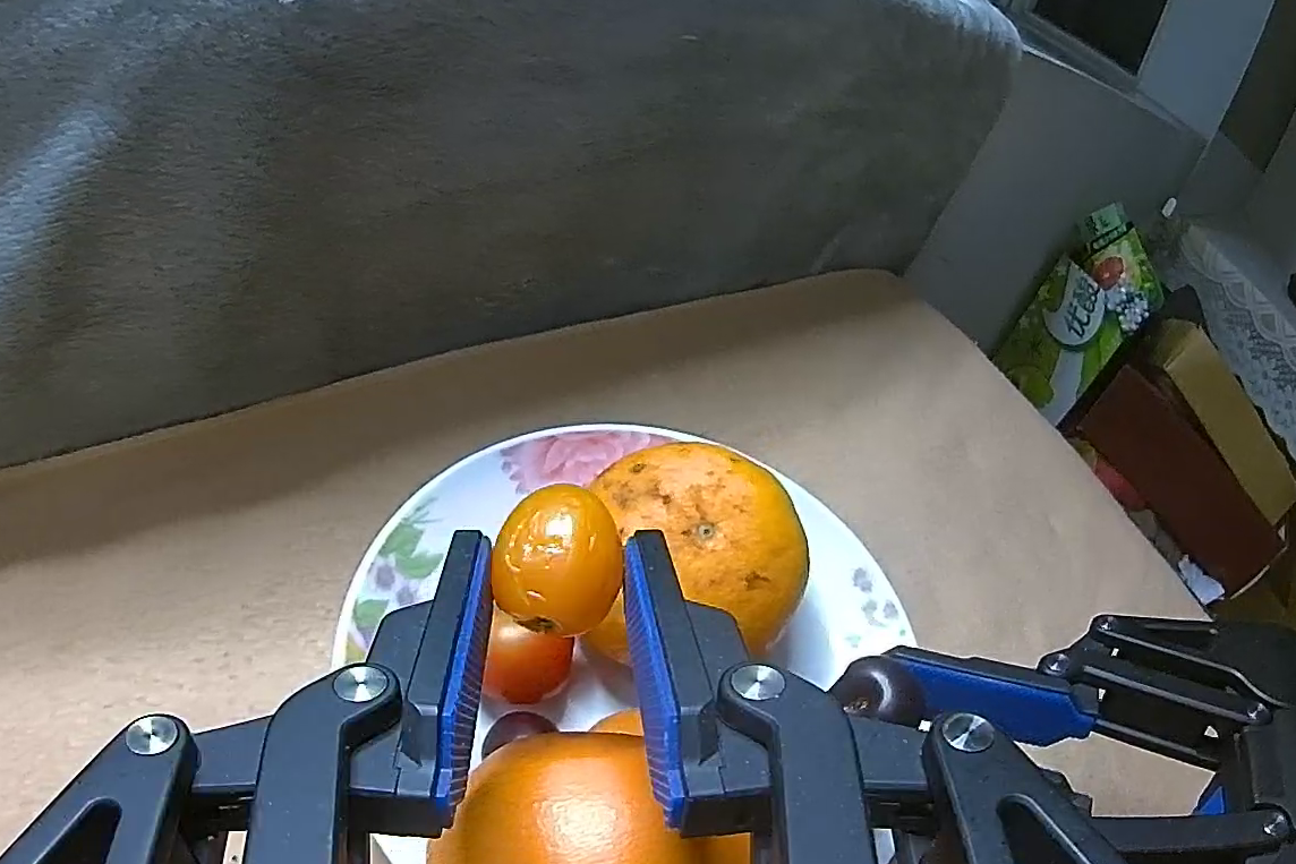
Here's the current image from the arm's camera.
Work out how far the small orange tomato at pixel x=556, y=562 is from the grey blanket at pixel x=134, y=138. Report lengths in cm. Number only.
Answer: 14.4
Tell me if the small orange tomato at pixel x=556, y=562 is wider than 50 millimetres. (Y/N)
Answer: N
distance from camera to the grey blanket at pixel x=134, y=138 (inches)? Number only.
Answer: 5.7
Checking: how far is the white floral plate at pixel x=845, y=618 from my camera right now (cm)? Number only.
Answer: 21.3
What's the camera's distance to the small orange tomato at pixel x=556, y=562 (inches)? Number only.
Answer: 4.5
